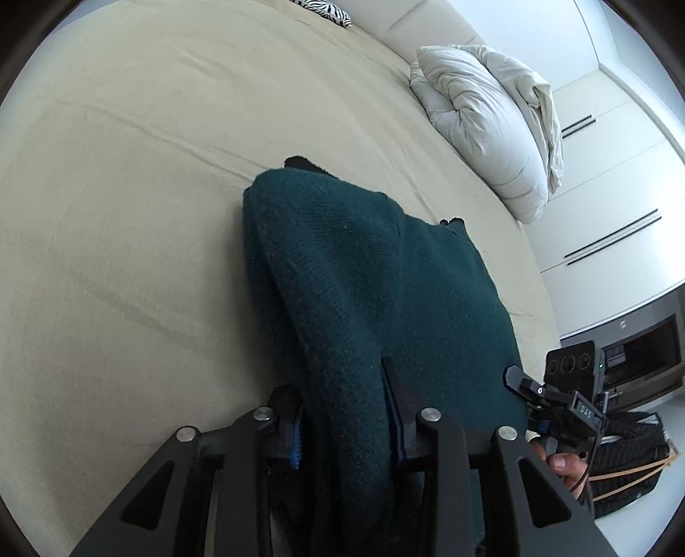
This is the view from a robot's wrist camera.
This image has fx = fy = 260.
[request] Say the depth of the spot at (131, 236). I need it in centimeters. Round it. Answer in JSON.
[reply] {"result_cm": 7}
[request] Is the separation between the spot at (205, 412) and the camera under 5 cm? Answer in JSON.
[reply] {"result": false}
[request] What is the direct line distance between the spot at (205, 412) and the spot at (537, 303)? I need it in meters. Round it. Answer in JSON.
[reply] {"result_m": 0.82}
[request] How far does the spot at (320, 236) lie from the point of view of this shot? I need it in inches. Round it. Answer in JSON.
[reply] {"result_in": 4}
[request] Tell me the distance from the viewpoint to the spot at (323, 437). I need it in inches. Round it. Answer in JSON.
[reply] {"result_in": 3}
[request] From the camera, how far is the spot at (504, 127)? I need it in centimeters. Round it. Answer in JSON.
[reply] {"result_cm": 46}
